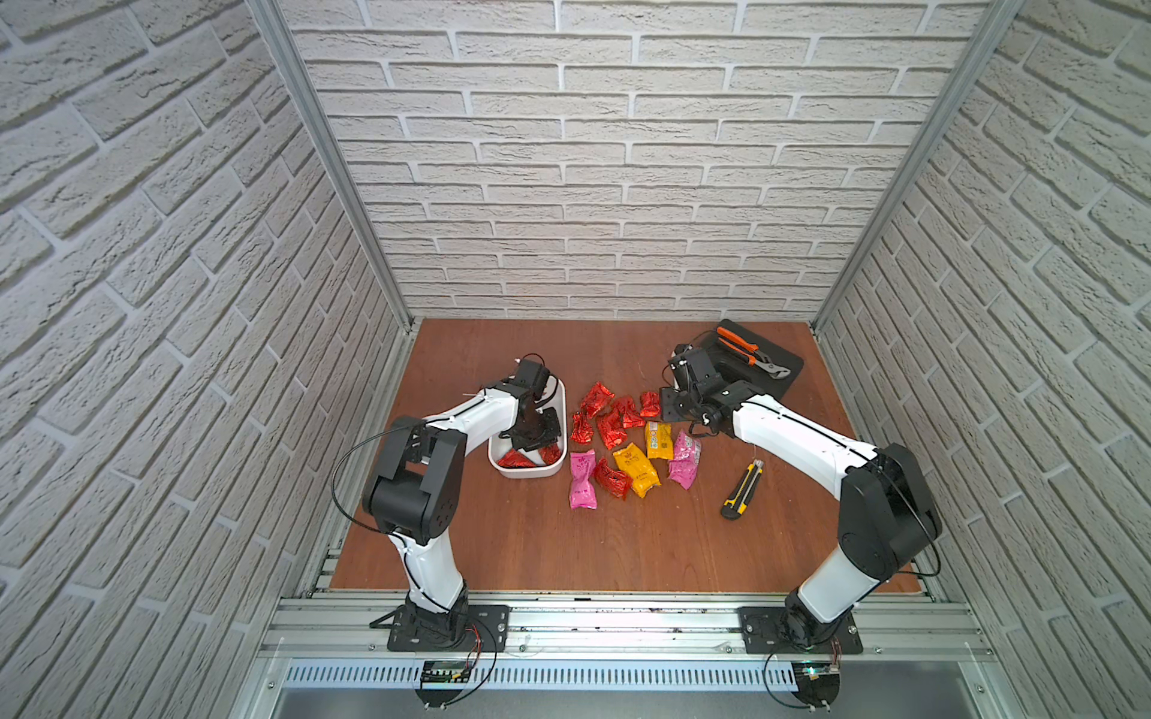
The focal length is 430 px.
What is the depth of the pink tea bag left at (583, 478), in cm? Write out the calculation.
Edge pixels: (583, 450), (583, 507)
Actual size ≈ 11.5 cm
Size in pixels = 507 - 450 = 57 px
Depth = focal length × actual size / size in pixels = 430 × 11.5 / 57 = 86.8 cm
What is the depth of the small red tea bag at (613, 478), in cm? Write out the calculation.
Edge pixels: (597, 461), (629, 494)
Actual size ≈ 9.2 cm
Size in pixels = √((629 - 597)² + (494 - 461)²) = 46 px
Depth = focal length × actual size / size in pixels = 430 × 9.2 / 46 = 86.0 cm
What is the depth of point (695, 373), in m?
0.696
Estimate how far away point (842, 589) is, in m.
0.572
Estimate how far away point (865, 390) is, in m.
1.076
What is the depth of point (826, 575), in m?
0.594
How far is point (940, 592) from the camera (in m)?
0.847
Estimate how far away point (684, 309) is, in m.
1.246
